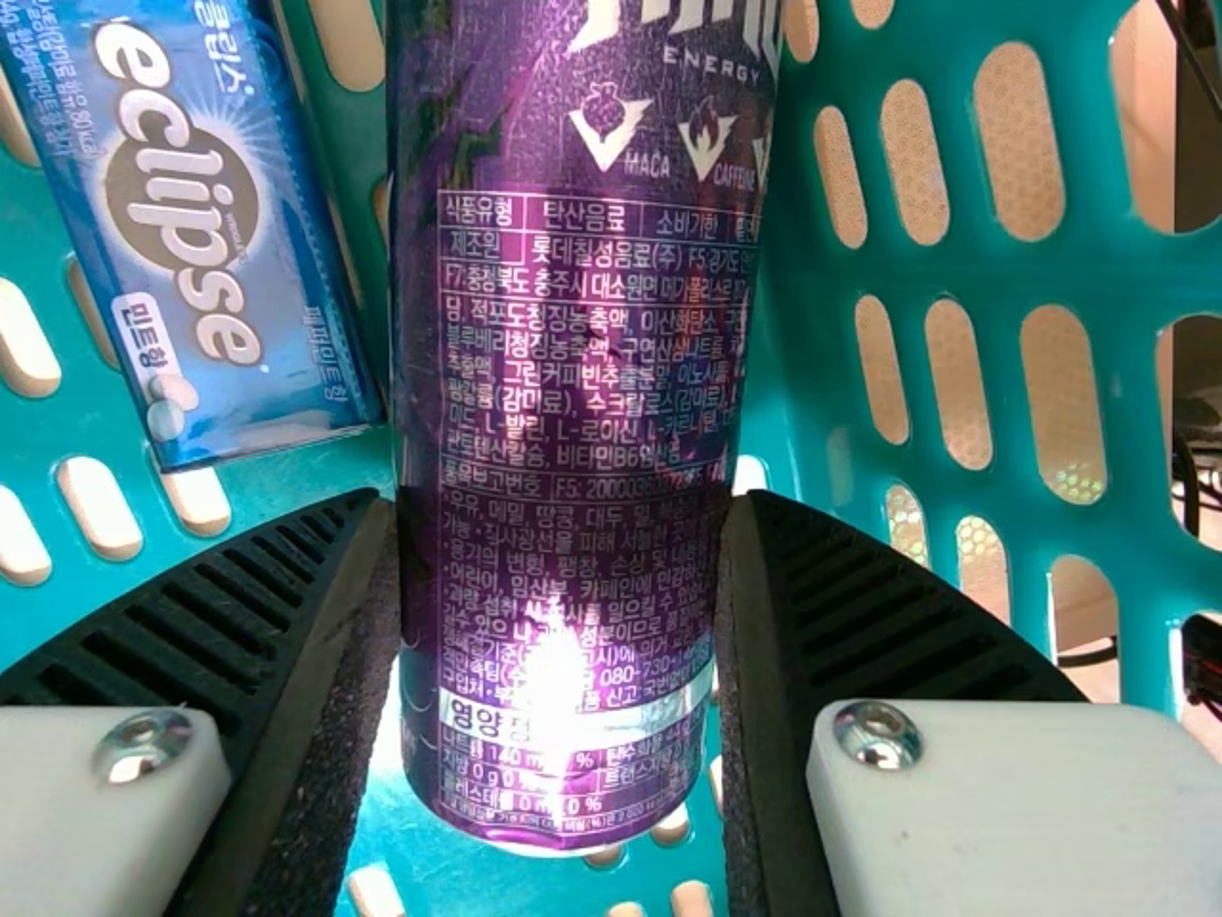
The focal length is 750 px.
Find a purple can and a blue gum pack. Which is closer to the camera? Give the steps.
Purple can: at (573, 363), depth ≈ 9.1 cm
Blue gum pack: at (201, 220), depth ≈ 11.6 cm
Compare the depths: 9.1 < 11.6
Answer: purple can
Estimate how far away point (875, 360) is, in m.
0.133
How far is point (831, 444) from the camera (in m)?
0.150
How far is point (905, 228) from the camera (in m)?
0.114
